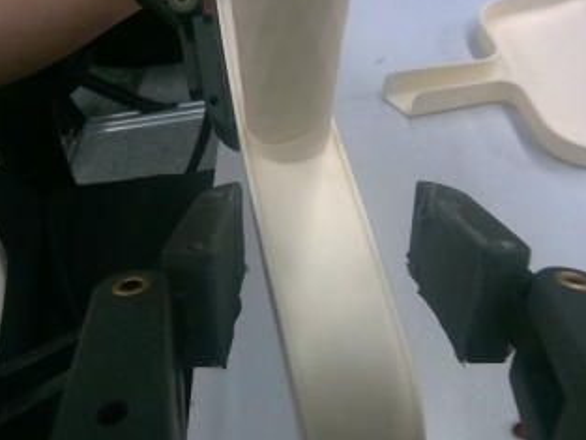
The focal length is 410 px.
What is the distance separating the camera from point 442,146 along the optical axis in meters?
0.269

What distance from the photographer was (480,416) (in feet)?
0.590

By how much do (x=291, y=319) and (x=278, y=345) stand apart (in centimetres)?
13.9

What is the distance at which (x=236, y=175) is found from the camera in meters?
0.284

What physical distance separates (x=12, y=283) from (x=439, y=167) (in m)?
0.299

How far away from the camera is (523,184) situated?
0.243 meters

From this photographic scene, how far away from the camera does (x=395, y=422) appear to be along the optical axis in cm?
7.1

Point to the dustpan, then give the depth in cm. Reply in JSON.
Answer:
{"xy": [577, 79], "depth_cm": 28.1}

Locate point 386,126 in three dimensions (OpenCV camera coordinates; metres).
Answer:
(0.066, -0.066, 0.287)

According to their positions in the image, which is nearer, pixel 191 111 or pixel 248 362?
pixel 248 362

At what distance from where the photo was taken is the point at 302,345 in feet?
0.254

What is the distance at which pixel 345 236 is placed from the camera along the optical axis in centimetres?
8.6

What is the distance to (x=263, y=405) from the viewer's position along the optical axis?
7.73 inches

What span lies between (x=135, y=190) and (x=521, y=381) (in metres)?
0.332

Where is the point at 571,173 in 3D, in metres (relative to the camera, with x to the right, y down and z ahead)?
(0.169, -0.028, 0.242)

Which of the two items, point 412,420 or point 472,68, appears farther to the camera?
point 472,68

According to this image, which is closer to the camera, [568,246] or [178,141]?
[568,246]

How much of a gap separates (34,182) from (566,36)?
472 mm
